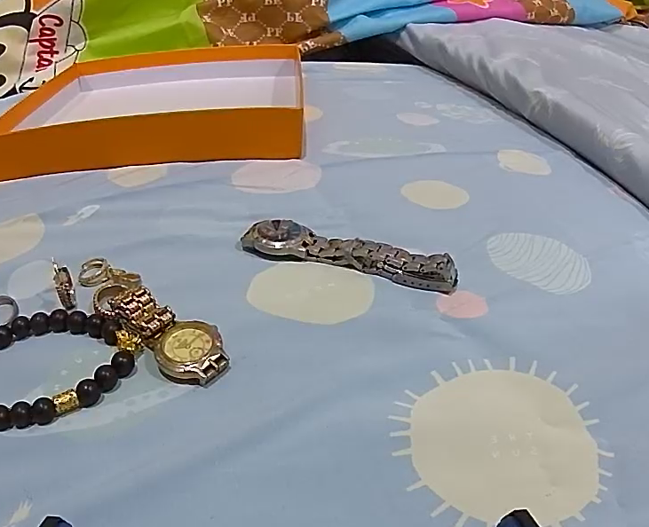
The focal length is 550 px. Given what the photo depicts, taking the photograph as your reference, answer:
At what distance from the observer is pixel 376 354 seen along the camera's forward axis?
18.2cm

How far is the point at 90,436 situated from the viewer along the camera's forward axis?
5.85 inches

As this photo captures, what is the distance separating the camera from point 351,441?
152 mm

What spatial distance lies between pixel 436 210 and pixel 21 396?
202 millimetres

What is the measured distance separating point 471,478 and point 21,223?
0.25m

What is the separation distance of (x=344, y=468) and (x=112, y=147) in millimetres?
242

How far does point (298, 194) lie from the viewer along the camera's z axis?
0.28 meters

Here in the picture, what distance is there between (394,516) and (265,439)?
0.04 m

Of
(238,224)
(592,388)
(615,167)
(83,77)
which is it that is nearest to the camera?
(592,388)

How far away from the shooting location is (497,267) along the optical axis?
0.23 meters

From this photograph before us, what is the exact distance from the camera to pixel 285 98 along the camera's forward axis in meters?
0.42

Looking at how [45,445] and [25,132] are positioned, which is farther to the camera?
[25,132]

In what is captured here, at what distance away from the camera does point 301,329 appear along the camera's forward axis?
0.19 metres

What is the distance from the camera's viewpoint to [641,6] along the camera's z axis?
2.762 feet

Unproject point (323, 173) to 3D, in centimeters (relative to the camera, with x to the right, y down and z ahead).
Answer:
(0.0, -5.0, 30.1)

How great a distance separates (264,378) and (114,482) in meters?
0.06

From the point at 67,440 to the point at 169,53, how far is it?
16.06 inches

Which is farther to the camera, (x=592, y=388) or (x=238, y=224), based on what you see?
(x=238, y=224)

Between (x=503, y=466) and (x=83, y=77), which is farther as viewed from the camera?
(x=83, y=77)

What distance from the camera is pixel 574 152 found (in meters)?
0.36

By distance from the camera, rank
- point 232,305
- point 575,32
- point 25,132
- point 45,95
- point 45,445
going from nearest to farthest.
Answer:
point 45,445, point 232,305, point 25,132, point 45,95, point 575,32

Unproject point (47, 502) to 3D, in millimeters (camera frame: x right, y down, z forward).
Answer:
(-77, 64, 128)

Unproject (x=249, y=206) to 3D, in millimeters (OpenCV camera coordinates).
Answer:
(-36, -28, 267)
